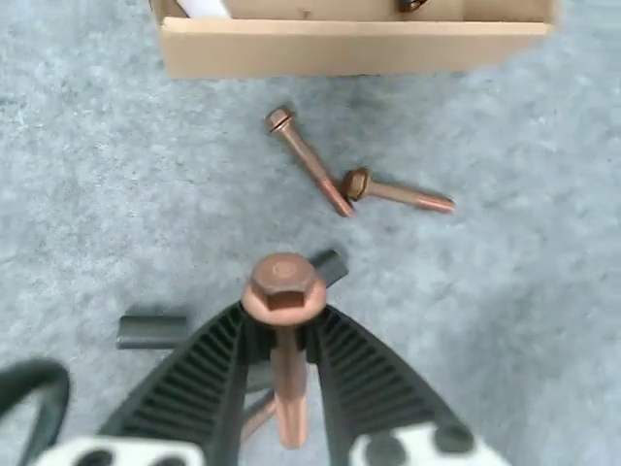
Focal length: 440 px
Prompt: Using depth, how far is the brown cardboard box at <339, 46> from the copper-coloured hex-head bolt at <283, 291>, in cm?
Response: 13.9 centimeters or so.

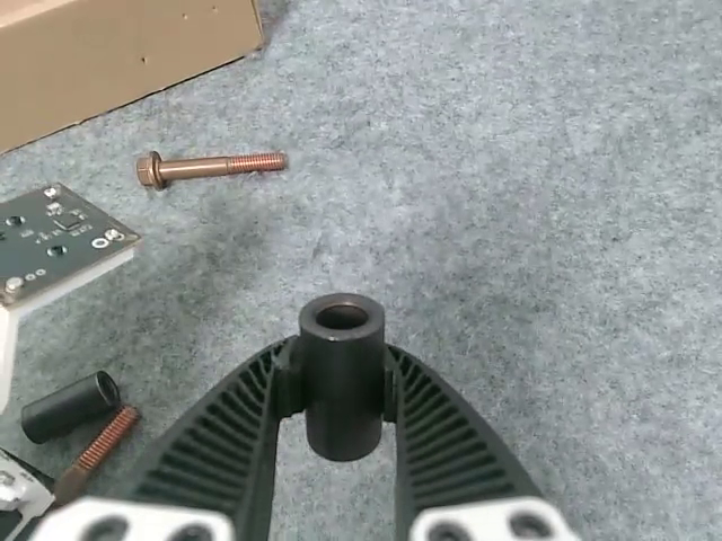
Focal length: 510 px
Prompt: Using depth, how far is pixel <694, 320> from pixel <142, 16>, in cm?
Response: 31.1 centimeters or so.

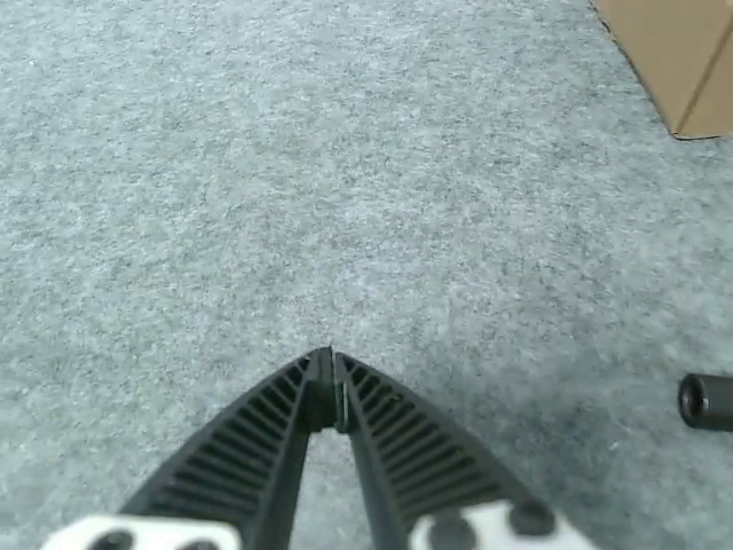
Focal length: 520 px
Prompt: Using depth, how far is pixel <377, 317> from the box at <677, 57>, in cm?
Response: 17.9 centimeters or so.

